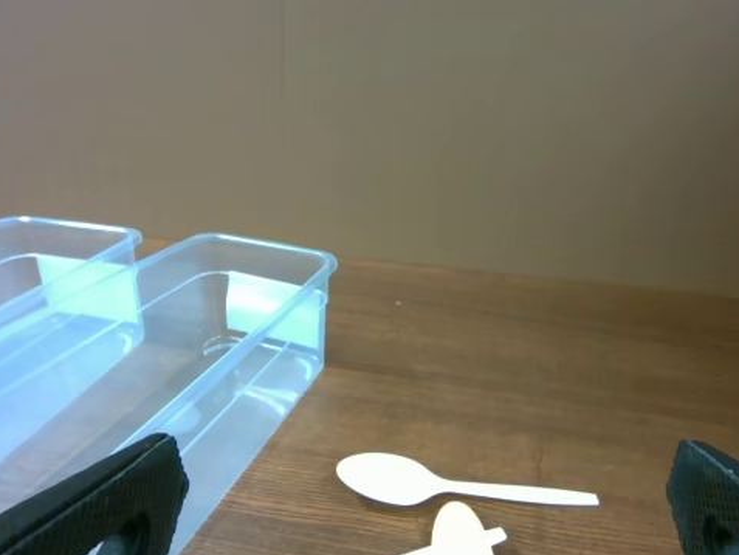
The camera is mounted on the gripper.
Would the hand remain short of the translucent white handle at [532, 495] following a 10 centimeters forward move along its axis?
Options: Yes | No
Yes
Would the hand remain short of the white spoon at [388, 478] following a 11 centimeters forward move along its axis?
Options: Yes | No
Yes
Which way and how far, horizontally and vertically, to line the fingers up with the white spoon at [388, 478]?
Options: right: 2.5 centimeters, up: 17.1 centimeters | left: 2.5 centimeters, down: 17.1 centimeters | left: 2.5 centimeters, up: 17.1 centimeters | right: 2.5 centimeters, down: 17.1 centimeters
left: 2.5 centimeters, down: 17.1 centimeters
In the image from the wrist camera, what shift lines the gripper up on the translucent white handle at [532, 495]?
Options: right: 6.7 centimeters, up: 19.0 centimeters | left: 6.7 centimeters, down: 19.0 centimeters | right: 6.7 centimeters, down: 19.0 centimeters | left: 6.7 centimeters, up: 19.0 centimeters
right: 6.7 centimeters, down: 19.0 centimeters
